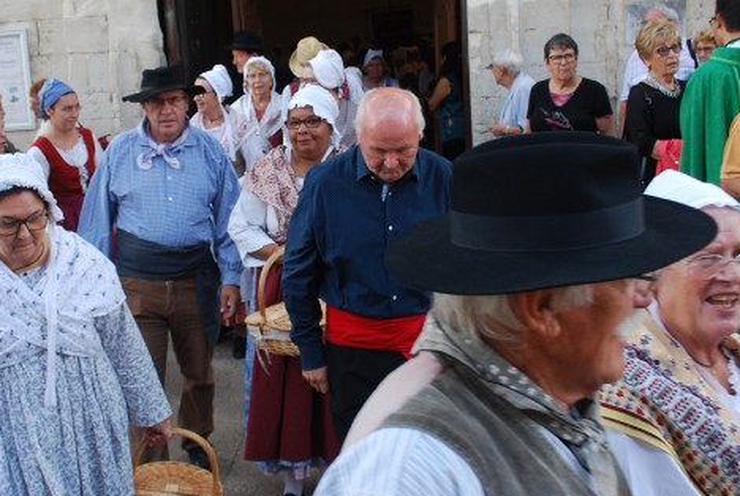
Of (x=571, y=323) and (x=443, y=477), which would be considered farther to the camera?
(x=571, y=323)

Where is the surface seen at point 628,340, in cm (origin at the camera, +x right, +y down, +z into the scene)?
(57, 20, 223)

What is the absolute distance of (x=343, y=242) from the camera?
360 cm

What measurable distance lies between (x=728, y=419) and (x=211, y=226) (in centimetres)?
297

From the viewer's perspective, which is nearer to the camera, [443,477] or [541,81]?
[443,477]

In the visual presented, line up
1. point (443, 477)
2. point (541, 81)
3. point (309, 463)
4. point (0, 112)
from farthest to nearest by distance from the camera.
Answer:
point (541, 81) → point (0, 112) → point (309, 463) → point (443, 477)

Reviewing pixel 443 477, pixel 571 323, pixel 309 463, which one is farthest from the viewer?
pixel 309 463

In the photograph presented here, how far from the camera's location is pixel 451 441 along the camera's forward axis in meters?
1.37

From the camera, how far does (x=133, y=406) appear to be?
129 inches

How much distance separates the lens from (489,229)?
60.7 inches

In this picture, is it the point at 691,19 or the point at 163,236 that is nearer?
the point at 163,236

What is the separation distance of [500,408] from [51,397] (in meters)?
1.90

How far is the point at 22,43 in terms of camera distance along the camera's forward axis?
8.27 m

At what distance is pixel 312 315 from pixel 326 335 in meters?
0.10

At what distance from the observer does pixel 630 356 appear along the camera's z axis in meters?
2.19

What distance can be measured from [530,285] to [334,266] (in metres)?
2.25

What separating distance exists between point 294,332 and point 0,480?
127 centimetres

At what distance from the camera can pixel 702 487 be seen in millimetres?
2195

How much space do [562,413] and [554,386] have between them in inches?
3.5

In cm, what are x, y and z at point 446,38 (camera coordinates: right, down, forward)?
(105, -287, 1338)

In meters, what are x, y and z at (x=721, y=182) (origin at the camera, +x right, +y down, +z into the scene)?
(1.69, -0.32, 4.85)

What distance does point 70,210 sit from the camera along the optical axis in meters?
5.98

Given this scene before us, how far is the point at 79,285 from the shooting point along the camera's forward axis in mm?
3096
